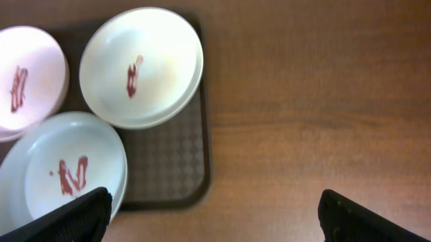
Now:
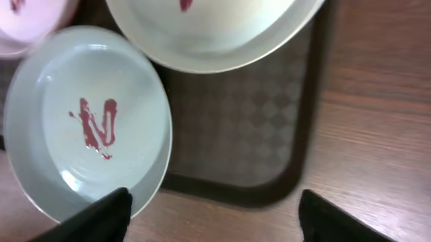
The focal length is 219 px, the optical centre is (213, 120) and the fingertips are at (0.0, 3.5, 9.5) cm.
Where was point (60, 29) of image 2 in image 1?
[49, 117]
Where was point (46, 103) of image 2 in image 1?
[31, 169]
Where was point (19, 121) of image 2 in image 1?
[6, 185]
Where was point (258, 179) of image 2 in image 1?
[189, 190]
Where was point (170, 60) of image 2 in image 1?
[124, 123]
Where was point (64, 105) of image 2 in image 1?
[46, 167]
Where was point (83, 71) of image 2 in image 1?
[63, 141]
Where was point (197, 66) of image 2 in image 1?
[141, 123]
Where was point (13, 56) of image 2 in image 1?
[9, 138]
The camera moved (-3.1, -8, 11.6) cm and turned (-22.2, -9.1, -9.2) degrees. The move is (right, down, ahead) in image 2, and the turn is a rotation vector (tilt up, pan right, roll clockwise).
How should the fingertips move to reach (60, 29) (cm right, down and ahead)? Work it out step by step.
In image 1: (49, 117)
Lens distortion: small
Without the rotation = (49, 117) rotated by (22.2, 9.1, 9.2) degrees = (94, 8)
Parallax in x = 94 − 60 = 34 px
Pixels from centre = 94 − 213 = -119 px
Depth = (focal length × move right − pixels from centre × move ahead) / parallax = (219 × (-3.1) − (-119) × 11.6) / 34 = (-678.9 − (-1380.4)) / 34 = 701.5 / 34 = 20.6 cm
Right of the camera ≈ -14.5 cm
Down from the camera ≈ -8.7 cm
Offset = (right, down, depth) − fingertips = (-14.5, -8.7, 20.6) − (0.0, 3.5, 9.5) = (-14.5, -12.2, 11.1) cm
Would the fingertips close on that exact spot? no
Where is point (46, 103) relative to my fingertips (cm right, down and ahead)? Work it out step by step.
In image 1: (31, 169)
Lens distortion: small
Without the rotation = (31, 169) rotated by (22.2, 9.1, 9.2) degrees = (83, 58)
Parallax in y = 58 − 103 = -45 px
Pixels from centre = 58 − 120 = -62 px
Depth = (focal length × move down − pixels from centre × move ahead) / parallax = (219 × (-8) − (-62) × 11.6) / (-45) = (-1752 − (-719.2)) / (-45) = -1032.8 / (-45) = 23.0 cm
Right of the camera = (x − centre x) × depth / focal length = (46 − 213) × 23.0 / 219 = -17.5 cm
Down from the camera = (y − centre y) × depth / focal length = (103 − 120) × 23.0 / 219 = -1.8 cm
Offset = (right, down, depth) − fingertips = (-17.5, -1.8, 23.0) − (0.0, 3.5, 9.5) = (-17.5, -5.3, 13.5) cm
Would the fingertips close on that exact spot? no
